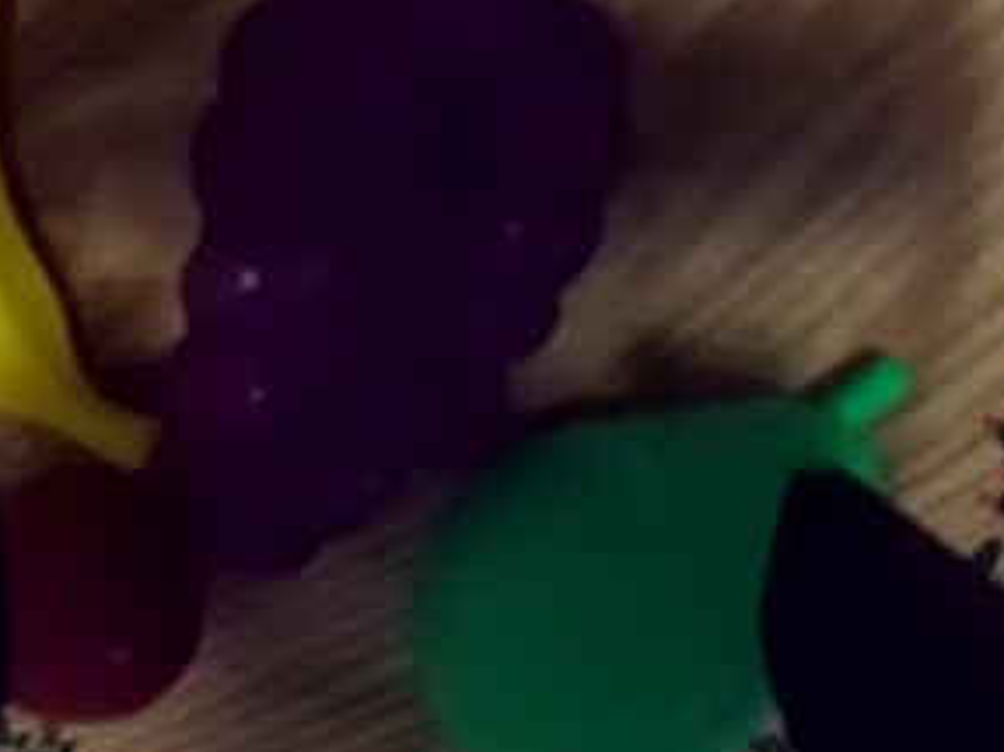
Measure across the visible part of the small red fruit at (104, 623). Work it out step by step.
Physical size ≈ 5.0 cm
Edges: (96, 461), (110, 720)
Size in pixels = √((110 - 96)² + (720 - 461)²) = 259 px
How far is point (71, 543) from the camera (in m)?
0.237
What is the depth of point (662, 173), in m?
0.241
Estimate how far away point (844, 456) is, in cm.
21.3
